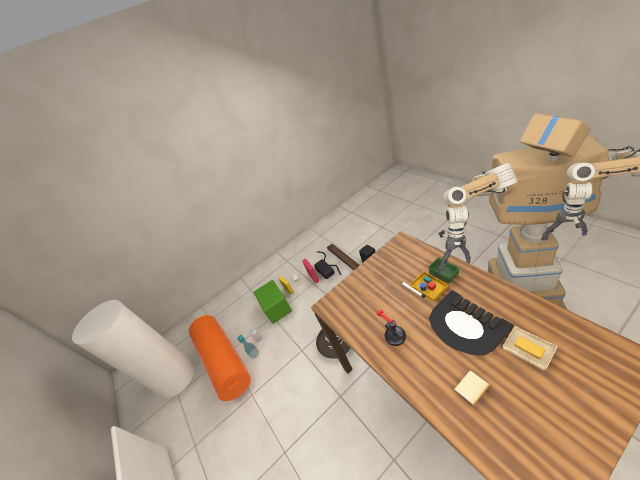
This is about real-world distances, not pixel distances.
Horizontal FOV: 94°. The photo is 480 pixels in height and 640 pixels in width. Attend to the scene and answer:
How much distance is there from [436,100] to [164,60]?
2.535m

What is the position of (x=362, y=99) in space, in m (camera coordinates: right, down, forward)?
(0.482, -1.594, 3.392)

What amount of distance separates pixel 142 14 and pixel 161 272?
200.6cm

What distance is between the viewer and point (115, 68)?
6.714ft

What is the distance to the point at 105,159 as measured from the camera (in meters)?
2.211

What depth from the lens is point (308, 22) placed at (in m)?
2.696

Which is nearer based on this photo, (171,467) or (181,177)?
(171,467)

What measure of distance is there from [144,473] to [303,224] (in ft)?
8.378

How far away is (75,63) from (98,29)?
0.264m

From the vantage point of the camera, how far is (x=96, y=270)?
97.08 inches

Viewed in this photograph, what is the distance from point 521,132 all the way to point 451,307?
6.789 ft

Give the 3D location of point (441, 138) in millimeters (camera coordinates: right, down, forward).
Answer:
(1362, -1138, 3352)

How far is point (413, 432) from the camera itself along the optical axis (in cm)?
185.3

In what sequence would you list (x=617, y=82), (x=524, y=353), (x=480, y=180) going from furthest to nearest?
(x=617, y=82) > (x=524, y=353) > (x=480, y=180)

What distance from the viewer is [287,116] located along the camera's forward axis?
2933mm

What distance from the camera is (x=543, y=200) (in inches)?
54.66

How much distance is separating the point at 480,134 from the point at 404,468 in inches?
113.82

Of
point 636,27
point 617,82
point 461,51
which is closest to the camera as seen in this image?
point 636,27

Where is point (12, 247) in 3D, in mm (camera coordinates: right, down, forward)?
(-2154, 53, 2094)

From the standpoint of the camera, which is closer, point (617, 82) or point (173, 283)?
point (617, 82)

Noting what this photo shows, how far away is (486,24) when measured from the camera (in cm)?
237.8

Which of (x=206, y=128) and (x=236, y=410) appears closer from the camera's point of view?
(x=236, y=410)

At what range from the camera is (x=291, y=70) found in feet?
9.110
